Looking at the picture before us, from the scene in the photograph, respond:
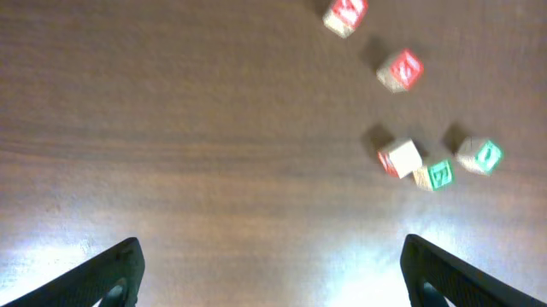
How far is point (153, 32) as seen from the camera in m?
0.290

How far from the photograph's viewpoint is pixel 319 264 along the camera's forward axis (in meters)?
0.344

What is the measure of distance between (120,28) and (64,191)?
0.606 ft

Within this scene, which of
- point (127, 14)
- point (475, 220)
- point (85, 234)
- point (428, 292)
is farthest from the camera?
point (475, 220)

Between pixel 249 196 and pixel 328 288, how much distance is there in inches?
6.20

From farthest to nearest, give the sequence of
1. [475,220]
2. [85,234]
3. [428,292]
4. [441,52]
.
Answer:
[475,220] > [441,52] > [85,234] > [428,292]

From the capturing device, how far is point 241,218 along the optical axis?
325 millimetres

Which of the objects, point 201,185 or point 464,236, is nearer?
point 201,185

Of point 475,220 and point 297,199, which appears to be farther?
point 475,220

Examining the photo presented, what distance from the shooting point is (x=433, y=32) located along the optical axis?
0.327 meters

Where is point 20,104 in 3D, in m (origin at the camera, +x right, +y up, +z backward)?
(-0.262, 0.051, -0.283)

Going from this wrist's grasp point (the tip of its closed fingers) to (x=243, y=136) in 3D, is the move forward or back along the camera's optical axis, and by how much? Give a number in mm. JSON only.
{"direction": "forward", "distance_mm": 219}

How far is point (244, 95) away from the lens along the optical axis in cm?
30.9

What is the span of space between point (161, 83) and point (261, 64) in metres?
0.109

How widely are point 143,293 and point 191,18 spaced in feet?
1.037

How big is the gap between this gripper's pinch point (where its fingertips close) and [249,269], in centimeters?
26.3

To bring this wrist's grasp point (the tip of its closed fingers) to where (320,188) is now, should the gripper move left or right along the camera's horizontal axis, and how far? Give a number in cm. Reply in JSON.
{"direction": "right", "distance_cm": 5.6}

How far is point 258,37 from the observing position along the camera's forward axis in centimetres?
30.3

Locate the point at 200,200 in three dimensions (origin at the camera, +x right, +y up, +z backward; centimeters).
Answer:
(-8.5, -5.3, -31.7)

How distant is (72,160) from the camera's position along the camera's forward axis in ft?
0.967

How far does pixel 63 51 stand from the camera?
0.924ft

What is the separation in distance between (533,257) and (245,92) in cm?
45.2

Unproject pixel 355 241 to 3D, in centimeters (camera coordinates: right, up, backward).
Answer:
(10.2, -11.0, -34.6)

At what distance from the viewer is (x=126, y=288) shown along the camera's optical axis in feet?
0.280

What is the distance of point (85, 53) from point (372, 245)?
1.291ft

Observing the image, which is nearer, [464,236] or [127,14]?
[127,14]

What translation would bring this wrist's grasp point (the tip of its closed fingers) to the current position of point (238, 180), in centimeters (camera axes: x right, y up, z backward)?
(-4.1, 0.4, -22.4)
